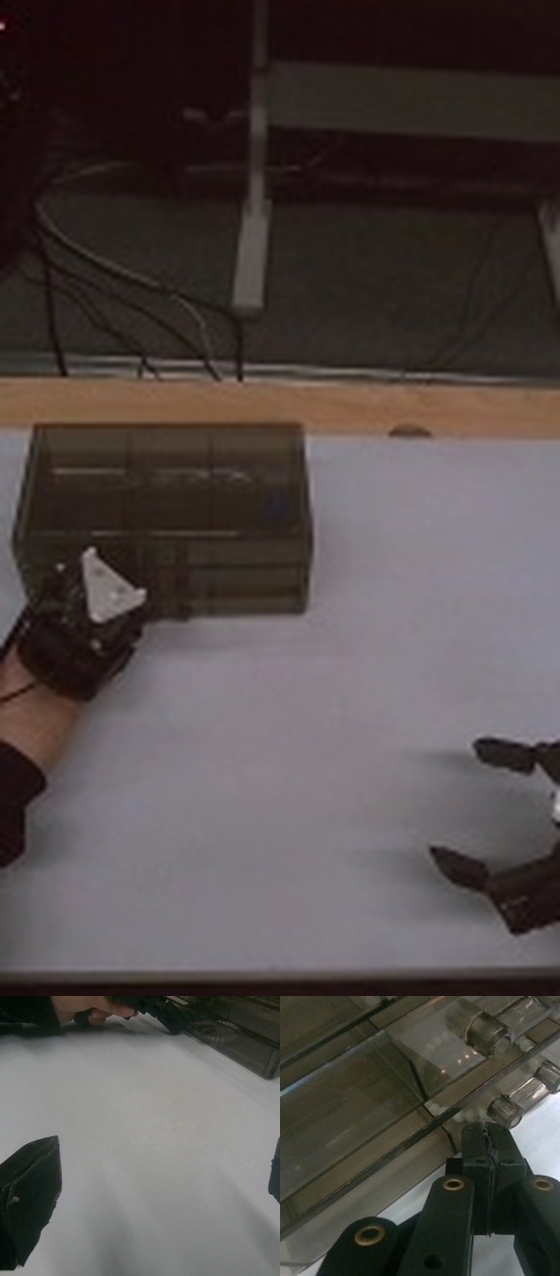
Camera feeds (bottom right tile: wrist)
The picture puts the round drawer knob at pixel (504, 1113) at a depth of 9cm.
